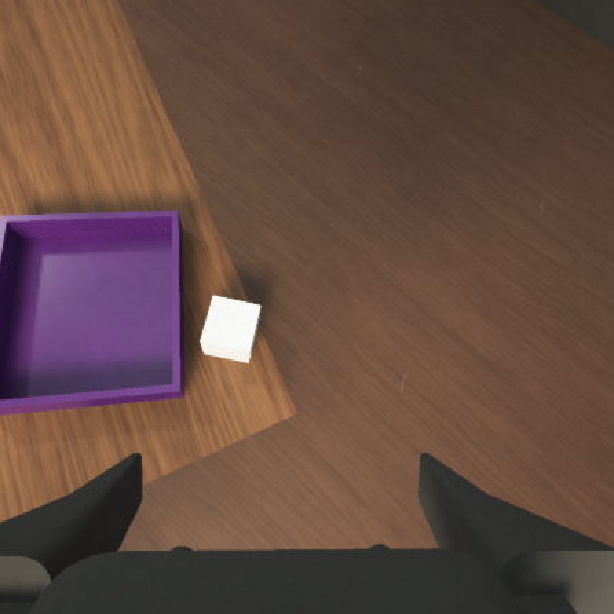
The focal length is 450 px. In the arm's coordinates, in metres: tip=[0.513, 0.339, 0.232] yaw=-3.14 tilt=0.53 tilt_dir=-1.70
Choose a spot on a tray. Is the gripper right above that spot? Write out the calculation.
Tray: at (81, 313)
Spot straight below the gripper: (258, 475)
Error right in the image ≈ -0.162 m
Error up in the image ≈ 0.133 m
Image right, in the arm's axes = (cos(yaw), sin(yaw)) = (cos(-3.14), sin(-3.14)) = (-1.000, -0.002)
Image up, in the arm's axes = (-sin(yaw), cos(yaw)) = (0.002, -1.000)
Move = error right × image right + error up × image up = -0.162 × (-1.000, -0.002) + 0.133 × (0.002, -1.000) = (0.162, -0.133) m
Target = tip + move = (0.513, 0.339) + (0.162, -0.133) = (0.675, 0.206) m
Length of the move = √(0.162² + (-0.133)²) = 0.210 m
Lined up (within 0.02 m)? 0.210 ≥ 0.02, so no
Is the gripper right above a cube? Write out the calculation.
Cube: at (230, 329)
Spot straight below the gripper: (258, 475)
Error right in the image ≈ -0.029 m
Error up in the image ≈ 0.111 m
Image right, in the arm's axes = (cos(yaw), sin(yaw)) = (cos(-3.14), sin(-3.14)) = (-1.000, -0.002)
Image up, in the arm's axes = (-sin(yaw), cos(yaw)) = (0.002, -1.000)
Move = error right × image right + error up × image up = -0.029 × (-1.000, -0.002) + 0.111 × (0.002, -1.000) = (0.029, -0.111) m
Target = tip + move = (0.513, 0.339) + (0.029, -0.111) = (0.542, 0.228) m
Length of the move = √(0.029² + (-0.111)²) = 0.115 m
Lined up (within 0.02 m)? 0.115 ≥ 0.02, so no
